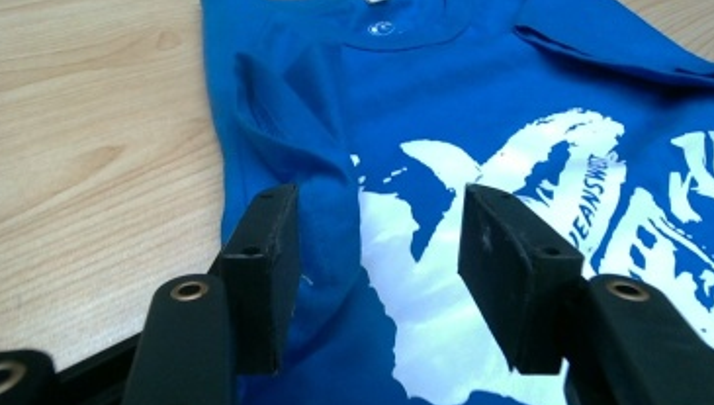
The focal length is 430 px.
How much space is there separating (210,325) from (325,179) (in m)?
0.076

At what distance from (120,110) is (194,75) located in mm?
35

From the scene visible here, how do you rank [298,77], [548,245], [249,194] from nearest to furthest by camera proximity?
[548,245]
[249,194]
[298,77]

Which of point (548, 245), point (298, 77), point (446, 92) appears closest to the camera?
point (548, 245)

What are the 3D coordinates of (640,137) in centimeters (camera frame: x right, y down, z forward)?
(12.5, -2.9, 19.1)

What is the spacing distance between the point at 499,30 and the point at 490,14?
1.4 cm

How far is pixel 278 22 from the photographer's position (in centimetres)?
19.6

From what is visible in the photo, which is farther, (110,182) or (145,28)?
(145,28)

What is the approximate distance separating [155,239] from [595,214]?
0.153 meters

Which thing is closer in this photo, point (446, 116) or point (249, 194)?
point (249, 194)

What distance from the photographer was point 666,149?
0.181 metres

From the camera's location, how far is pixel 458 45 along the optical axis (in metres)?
0.216

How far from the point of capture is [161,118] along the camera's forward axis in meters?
0.168

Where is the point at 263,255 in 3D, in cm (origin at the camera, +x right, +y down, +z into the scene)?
(-1.6, 0.9, 7.1)

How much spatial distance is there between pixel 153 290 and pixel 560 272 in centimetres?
11.3

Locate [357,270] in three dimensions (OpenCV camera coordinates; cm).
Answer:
(0.0, 2.0, 12.3)

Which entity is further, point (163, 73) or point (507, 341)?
point (163, 73)

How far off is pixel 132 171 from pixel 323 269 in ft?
0.290

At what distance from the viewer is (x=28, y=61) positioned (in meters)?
0.176

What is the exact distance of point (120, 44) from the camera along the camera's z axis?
0.191 metres

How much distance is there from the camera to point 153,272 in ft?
0.430

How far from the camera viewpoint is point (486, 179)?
6.57 inches

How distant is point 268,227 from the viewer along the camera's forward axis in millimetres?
81
